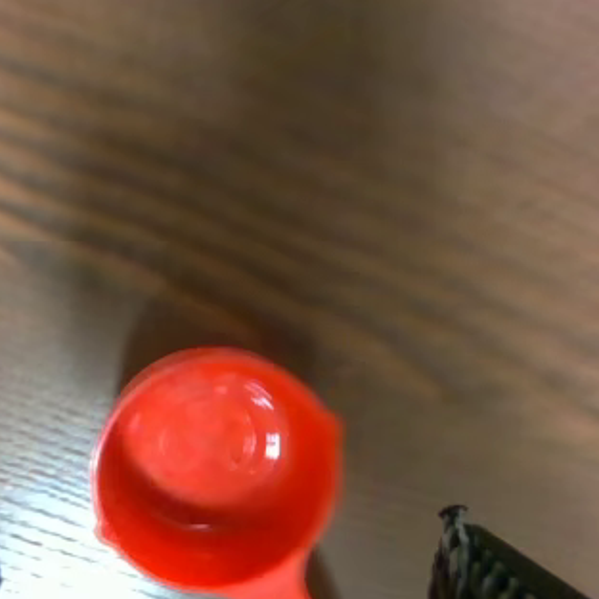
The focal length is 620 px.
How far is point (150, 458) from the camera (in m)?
0.179
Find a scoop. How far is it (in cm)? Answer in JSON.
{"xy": [219, 444], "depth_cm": 18.0}
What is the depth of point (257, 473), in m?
0.181
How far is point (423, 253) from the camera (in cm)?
19.1
